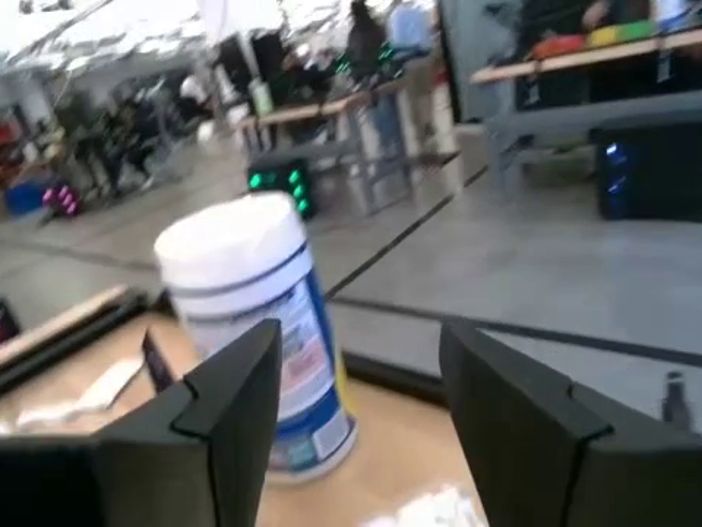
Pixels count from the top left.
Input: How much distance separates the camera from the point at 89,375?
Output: 602 mm.
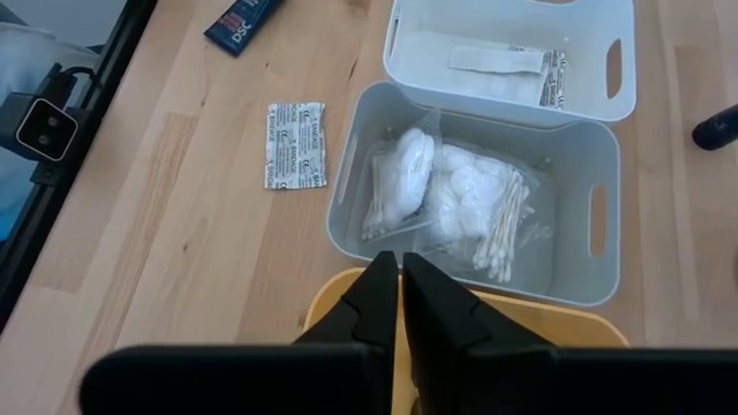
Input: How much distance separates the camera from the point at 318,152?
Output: 352 mm.
